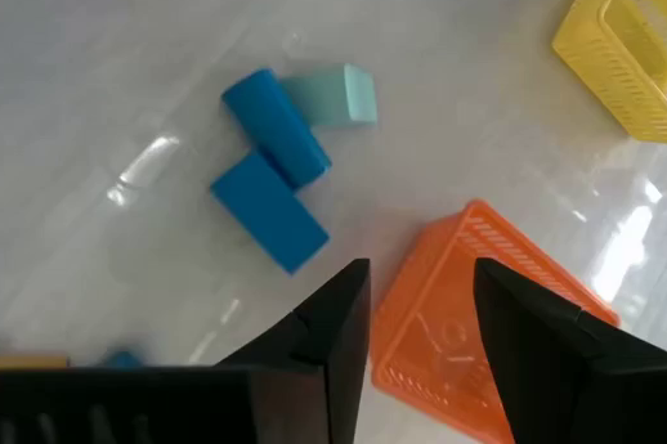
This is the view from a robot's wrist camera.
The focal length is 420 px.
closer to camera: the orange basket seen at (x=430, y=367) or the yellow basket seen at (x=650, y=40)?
The orange basket

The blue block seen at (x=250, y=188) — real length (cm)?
Approx. 5.9 cm

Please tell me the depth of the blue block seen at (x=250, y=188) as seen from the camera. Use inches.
Approx. 8.3 in

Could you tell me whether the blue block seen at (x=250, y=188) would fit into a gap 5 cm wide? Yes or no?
Yes

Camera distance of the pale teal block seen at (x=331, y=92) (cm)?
Approx. 22.4 cm

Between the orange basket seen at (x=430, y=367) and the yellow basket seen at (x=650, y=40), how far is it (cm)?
Approx. 33.2 cm

